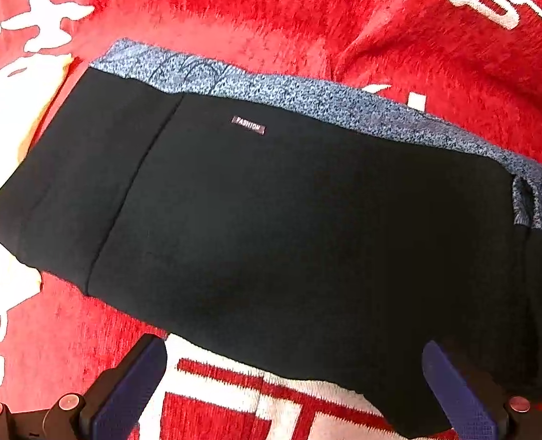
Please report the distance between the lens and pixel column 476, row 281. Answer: 16.4 centimetres
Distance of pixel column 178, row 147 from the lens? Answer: 18.7 centimetres
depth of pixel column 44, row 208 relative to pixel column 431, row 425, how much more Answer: 2.2 centimetres
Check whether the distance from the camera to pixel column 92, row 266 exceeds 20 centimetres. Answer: no
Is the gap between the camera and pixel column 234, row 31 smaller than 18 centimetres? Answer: no
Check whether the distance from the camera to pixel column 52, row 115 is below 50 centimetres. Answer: yes
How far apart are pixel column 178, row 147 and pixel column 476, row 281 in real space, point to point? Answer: 20.8 centimetres
